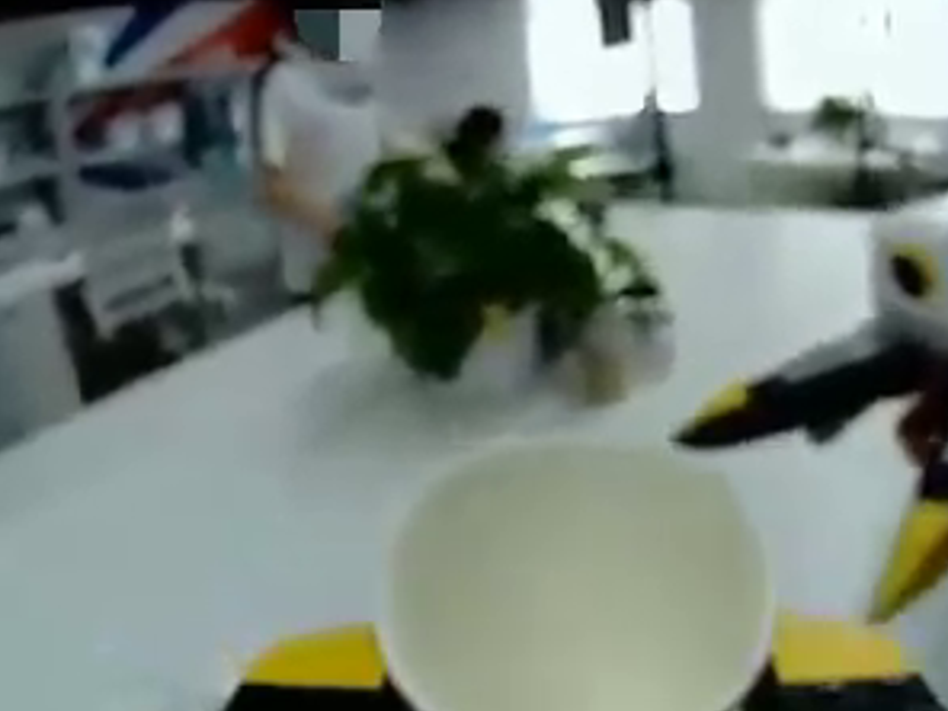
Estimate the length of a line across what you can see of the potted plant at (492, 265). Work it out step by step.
Physical span ≈ 38.5 cm
Edge pixels: (321, 270), (641, 262)
Span in pixels = √((641 - 321)² + (270 - 262)²) = 320 px
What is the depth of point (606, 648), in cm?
12.7
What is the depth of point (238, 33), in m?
5.211
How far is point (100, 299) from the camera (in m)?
2.334
